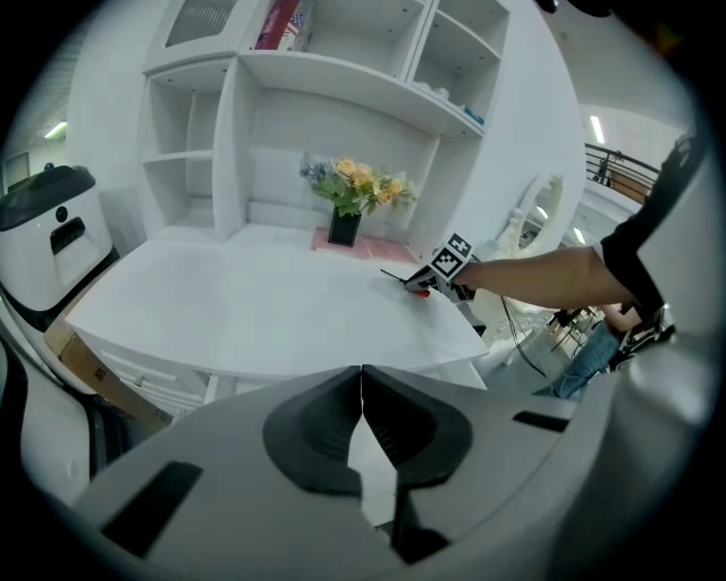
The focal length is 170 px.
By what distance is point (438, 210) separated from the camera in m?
0.584

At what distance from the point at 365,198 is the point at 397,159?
1.142ft

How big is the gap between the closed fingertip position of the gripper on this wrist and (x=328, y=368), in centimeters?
16.0

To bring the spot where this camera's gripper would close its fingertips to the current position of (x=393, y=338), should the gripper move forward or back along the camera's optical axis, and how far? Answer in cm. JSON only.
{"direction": "forward", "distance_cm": 21.5}

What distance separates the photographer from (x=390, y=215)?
0.731 metres

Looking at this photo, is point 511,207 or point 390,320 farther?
point 511,207

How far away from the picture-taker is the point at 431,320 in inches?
15.95

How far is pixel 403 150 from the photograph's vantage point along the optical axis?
1.860 ft

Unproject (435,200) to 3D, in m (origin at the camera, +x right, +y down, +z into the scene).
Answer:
(0.291, -0.338, 0.601)

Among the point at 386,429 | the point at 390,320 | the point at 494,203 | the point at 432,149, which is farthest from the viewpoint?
the point at 494,203

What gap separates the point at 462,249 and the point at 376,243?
0.405 meters

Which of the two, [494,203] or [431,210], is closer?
[431,210]

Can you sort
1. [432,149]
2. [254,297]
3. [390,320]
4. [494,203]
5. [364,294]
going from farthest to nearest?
[494,203] → [432,149] → [364,294] → [390,320] → [254,297]

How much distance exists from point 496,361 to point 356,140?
2137 mm

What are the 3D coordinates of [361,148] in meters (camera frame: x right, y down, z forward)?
(0.001, -0.518, 0.540)

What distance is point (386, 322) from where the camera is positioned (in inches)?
14.09

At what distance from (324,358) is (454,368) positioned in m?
0.369

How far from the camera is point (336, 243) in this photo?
57.8 centimetres

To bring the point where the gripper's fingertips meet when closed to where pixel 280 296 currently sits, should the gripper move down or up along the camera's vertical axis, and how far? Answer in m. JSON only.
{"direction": "up", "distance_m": 0.031}

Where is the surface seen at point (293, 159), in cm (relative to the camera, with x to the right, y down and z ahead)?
(-24.7, -46.3, 51.7)

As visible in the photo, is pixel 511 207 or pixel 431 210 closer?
pixel 431 210

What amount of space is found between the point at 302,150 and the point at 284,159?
74mm

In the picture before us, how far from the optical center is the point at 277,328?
10.65 inches

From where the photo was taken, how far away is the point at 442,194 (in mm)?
558

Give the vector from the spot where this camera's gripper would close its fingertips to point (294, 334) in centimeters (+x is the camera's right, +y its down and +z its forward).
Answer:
(-12.0, 2.8, 16.3)

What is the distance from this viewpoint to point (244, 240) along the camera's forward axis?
1.567 feet

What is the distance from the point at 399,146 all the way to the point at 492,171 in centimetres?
53.8
